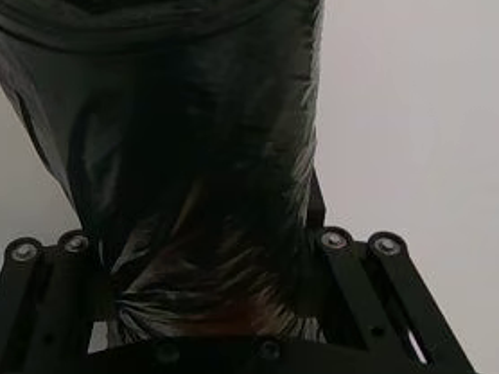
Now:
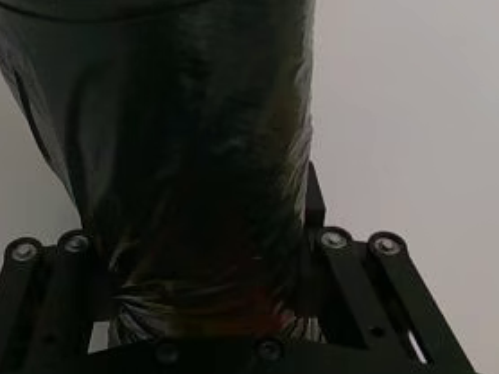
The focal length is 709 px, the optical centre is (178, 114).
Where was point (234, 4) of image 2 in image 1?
on the gripper
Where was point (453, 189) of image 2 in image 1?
out of view
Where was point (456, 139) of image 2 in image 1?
out of view
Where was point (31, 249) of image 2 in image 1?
on the gripper
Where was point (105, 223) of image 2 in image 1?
on the gripper
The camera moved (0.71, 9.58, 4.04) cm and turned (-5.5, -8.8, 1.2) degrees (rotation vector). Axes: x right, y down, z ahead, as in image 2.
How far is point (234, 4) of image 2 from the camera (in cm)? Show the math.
In image 1: it moves with the camera, so can't triangulate
Depth by eye ≈ 9.5 cm
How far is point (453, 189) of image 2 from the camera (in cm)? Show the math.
In image 1: out of view, so can't triangulate
Depth by eye ≈ 26.9 cm
